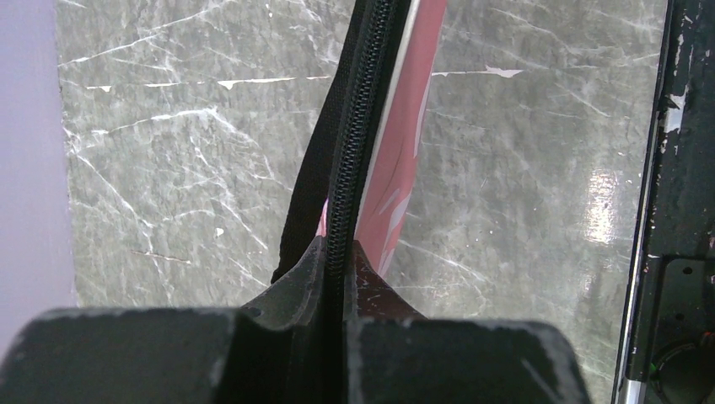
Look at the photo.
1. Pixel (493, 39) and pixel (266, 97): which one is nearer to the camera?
Pixel (493, 39)
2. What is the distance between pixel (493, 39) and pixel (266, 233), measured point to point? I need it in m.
Approximately 0.312 metres
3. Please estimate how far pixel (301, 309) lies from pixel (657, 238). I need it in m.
Approximately 0.351 metres
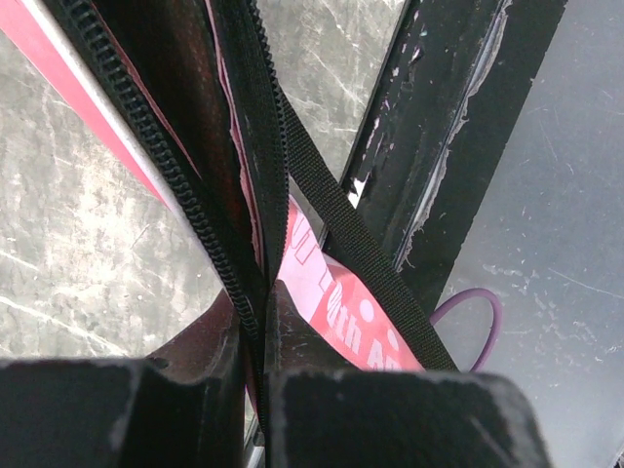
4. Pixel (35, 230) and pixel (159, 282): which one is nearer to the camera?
Pixel (35, 230)
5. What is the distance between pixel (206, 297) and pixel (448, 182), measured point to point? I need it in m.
Approximately 0.210 metres
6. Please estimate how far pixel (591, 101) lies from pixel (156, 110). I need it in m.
Approximately 0.399 metres
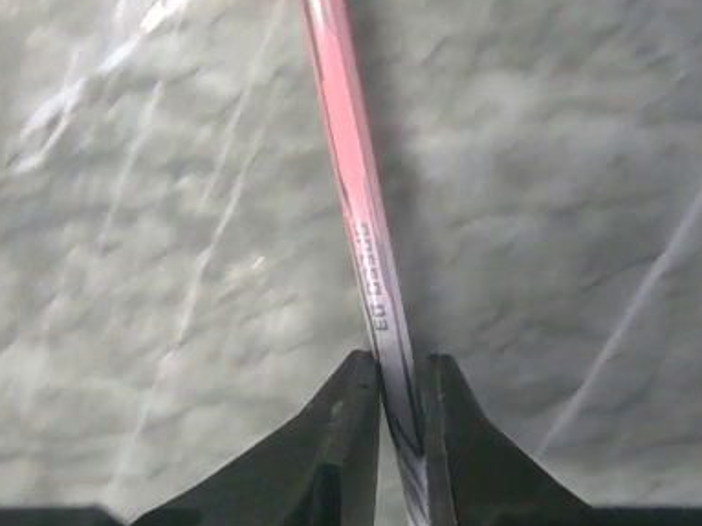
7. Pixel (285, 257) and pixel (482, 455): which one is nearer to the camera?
Pixel (482, 455)
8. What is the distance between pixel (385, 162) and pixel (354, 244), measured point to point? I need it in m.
Approximately 0.016 metres
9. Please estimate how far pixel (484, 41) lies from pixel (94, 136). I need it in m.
Approximately 0.071 metres
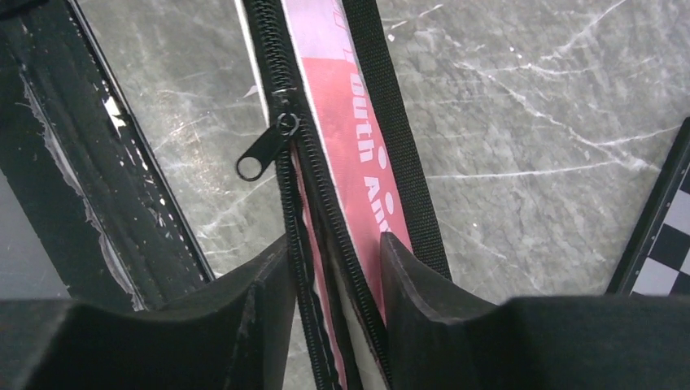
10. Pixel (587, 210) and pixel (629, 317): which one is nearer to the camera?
Pixel (629, 317)
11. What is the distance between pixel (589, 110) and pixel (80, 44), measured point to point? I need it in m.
Approximately 0.500 metres
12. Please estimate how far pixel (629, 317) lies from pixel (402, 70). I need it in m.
Approximately 0.340 metres
